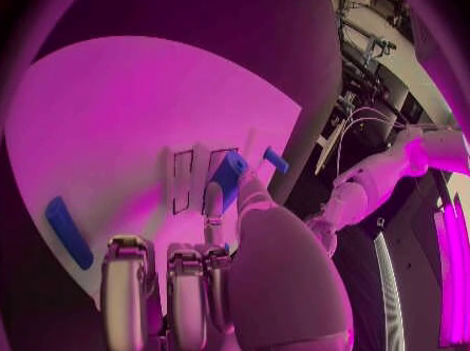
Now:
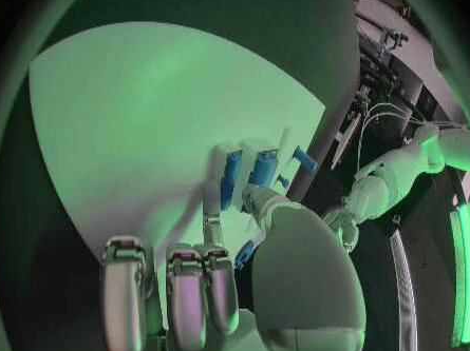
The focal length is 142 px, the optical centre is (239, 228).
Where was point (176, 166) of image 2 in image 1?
[126, 169]
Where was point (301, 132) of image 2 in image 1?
[274, 135]
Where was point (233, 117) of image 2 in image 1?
[186, 117]
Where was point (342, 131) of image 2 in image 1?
[326, 136]
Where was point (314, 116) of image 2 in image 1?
[289, 119]
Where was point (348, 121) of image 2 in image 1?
[331, 127]
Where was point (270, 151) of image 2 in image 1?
[229, 150]
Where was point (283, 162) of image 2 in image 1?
[253, 164]
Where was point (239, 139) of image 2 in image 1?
[194, 140]
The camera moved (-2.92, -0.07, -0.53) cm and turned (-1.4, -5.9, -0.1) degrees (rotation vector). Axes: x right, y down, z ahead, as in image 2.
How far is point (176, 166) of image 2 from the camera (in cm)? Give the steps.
In image 1: (126, 169)
Lens distortion: too large to triangulate
Depth by eye ~ 9.7 cm
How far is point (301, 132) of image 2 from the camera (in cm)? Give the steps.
In image 1: (274, 135)
Lens distortion: too large to triangulate
Depth by eye ~ 21.6 cm
